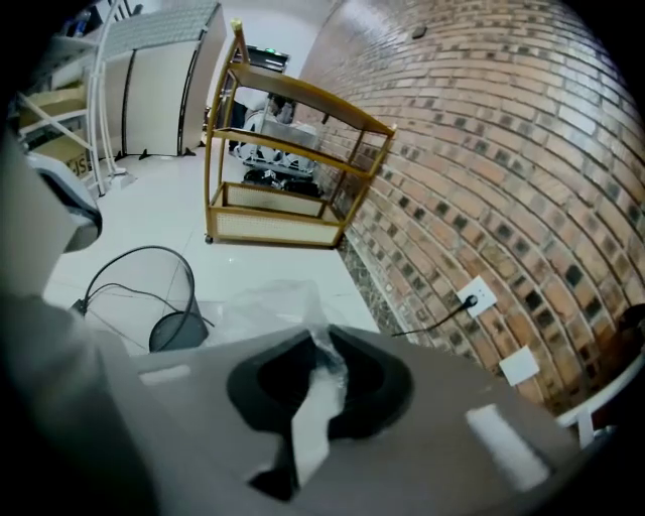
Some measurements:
How far away from the viewer does pixel (292, 115) sit?
=> Around 2637 millimetres.
What's the depth to pixel (432, 181)?
=> Maybe 439 millimetres.
Please report how much more distance separates the camera from pixel (337, 266) than from pixel (267, 257).
=> It's 139 millimetres deeper.
From where this photo was taken, how far away is pixel (427, 234)?
=> Maybe 465 millimetres.
Depth to pixel (436, 261), please.
=> 433 millimetres, roughly.
